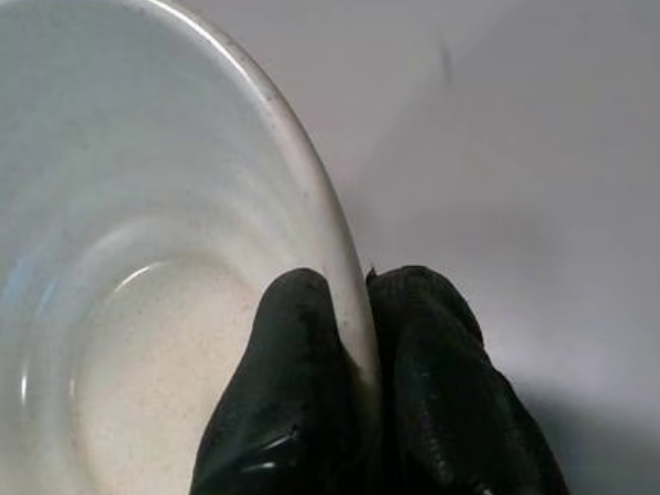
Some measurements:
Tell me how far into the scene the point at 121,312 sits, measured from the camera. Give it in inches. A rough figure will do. Roughly 6 in
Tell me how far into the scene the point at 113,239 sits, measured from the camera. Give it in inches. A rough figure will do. Roughly 6 in
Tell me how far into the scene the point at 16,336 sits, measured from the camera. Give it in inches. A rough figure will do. Roughly 6 in
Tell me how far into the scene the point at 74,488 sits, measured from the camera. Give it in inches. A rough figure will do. Roughly 6 in
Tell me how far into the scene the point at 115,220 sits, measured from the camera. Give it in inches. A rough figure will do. Roughly 6 in
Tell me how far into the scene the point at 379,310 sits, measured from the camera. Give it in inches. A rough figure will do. Roughly 3 in
